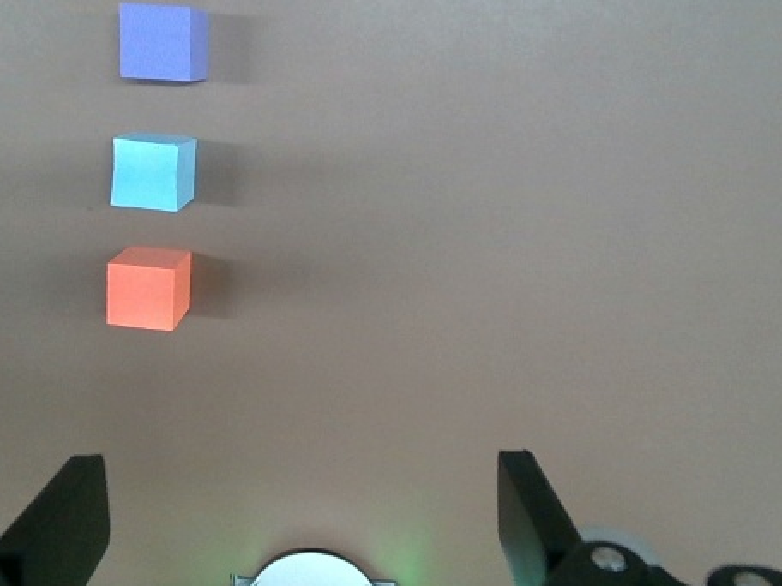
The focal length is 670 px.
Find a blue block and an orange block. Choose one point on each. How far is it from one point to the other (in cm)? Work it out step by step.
Blue block: at (165, 38), depth: about 54.6 cm
Orange block: at (146, 278), depth: about 60.0 cm
Difference in the image plane: about 20.5 cm
Depth difference = 60.0 - 54.6 = 5.4 cm
Straight-line distance = sqrt(difference in the image plane^2 + depth difference^2) = sqrt(20.5^2 + 5.4^2) = 21.2 cm
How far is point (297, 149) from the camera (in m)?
0.628
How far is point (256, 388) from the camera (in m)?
0.691
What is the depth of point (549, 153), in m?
0.620
